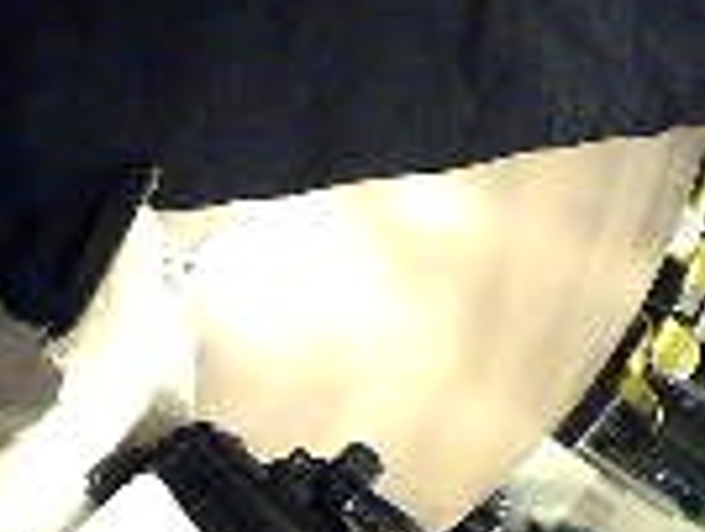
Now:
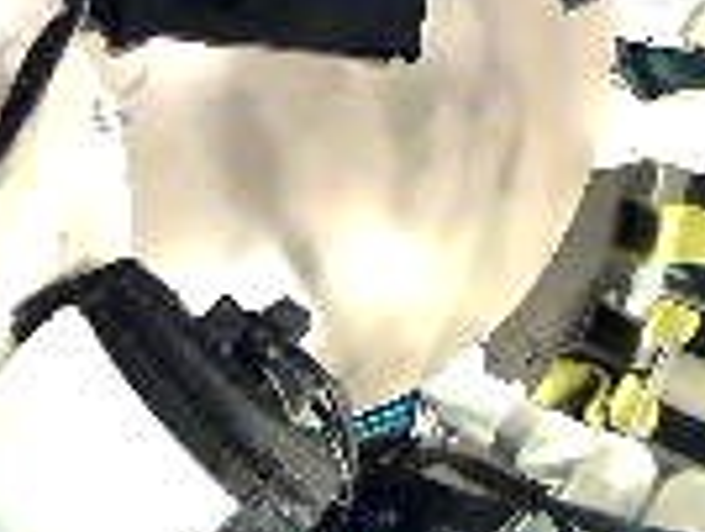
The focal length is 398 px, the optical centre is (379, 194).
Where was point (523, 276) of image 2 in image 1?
[611, 346]
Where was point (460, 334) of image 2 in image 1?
[532, 443]
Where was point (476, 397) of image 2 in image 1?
[542, 479]
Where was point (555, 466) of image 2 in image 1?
out of view
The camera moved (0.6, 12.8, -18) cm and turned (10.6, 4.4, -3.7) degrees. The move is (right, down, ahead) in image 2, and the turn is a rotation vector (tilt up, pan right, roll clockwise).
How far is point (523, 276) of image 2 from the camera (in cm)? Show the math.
Match in image 1: (611, 346)
Lens distortion: too large to triangulate
Estimated depth ≈ 52.8 cm
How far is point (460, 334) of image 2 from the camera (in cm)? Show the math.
Match in image 1: (532, 443)
Lens distortion: too large to triangulate
Estimated depth ≈ 46.0 cm
